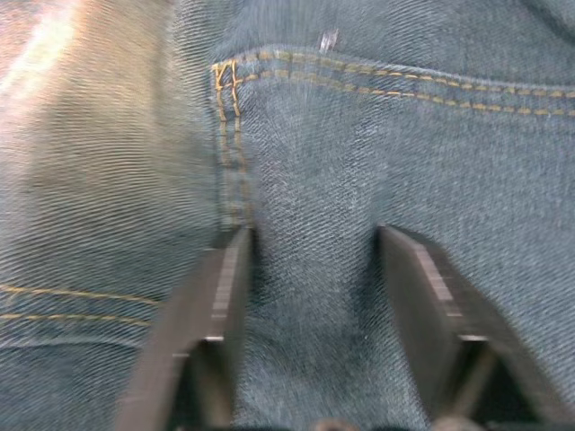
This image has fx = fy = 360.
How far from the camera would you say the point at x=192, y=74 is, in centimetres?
10.9 centimetres, roughly.
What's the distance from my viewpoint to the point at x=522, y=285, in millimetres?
It's about 98 millimetres away.
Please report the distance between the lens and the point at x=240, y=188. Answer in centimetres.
It's roughly 10.2 centimetres from the lens.
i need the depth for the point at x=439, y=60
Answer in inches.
Looks like 4.3 inches.
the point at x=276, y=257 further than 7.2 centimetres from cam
Yep
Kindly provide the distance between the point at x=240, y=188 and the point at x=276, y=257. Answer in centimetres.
I'd say 2.2 centimetres.
